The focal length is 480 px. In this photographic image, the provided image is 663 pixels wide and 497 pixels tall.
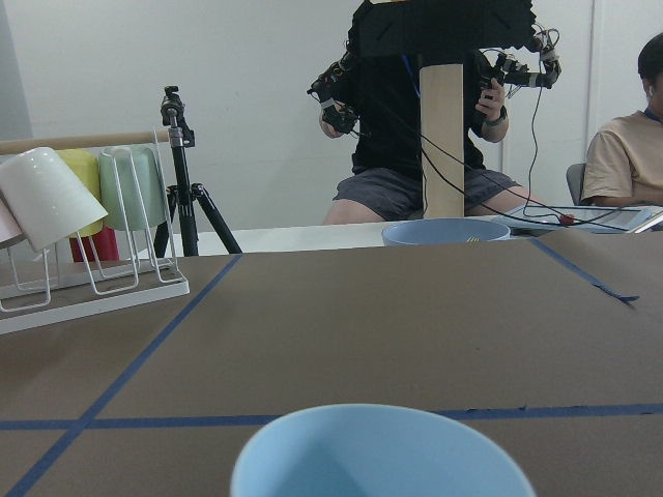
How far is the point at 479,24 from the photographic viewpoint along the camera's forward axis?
1.13m

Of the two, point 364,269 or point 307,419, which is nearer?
point 307,419

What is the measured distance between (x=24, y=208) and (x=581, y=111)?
100.36 inches

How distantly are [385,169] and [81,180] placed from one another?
1.14 m

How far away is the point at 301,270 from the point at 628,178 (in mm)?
1314

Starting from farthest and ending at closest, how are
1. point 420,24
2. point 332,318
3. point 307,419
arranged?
point 420,24 > point 332,318 > point 307,419

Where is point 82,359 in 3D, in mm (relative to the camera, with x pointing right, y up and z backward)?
(-200, -87, -385)

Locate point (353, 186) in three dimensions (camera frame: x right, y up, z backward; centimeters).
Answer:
(6.7, 20.0, -149.5)

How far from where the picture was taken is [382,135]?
1.52m

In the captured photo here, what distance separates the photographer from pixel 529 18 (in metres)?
1.12

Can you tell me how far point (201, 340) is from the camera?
407 millimetres

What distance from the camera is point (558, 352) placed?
13.45 inches

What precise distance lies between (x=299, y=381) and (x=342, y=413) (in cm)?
13.2

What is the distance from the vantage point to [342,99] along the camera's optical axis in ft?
4.87

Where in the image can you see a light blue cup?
[383, 456]

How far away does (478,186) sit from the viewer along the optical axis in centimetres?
144.3

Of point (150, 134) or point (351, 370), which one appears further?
point (150, 134)

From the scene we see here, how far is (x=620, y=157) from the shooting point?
1484 millimetres
